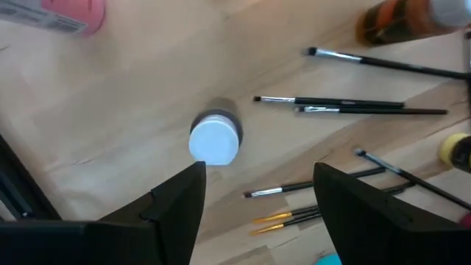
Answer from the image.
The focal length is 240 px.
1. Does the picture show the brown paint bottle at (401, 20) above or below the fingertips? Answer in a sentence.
In the picture, the brown paint bottle at (401, 20) is above the fingertips.
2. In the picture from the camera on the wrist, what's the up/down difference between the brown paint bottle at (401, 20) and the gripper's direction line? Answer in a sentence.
Move 2.8 inches up.
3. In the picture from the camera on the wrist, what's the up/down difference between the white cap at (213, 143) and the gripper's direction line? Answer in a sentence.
Move 0.3 inches up.
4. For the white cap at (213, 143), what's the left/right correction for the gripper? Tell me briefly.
Probably 0.9 inches left.
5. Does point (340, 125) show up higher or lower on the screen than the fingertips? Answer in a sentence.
In the photo, point (340, 125) appears higher than the fingertips.
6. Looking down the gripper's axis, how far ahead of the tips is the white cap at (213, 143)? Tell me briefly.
0.8 inches ahead.
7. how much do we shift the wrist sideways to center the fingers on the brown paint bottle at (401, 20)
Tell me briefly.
Something like 3.8 inches right.
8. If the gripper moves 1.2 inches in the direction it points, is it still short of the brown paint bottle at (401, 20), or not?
Yes.
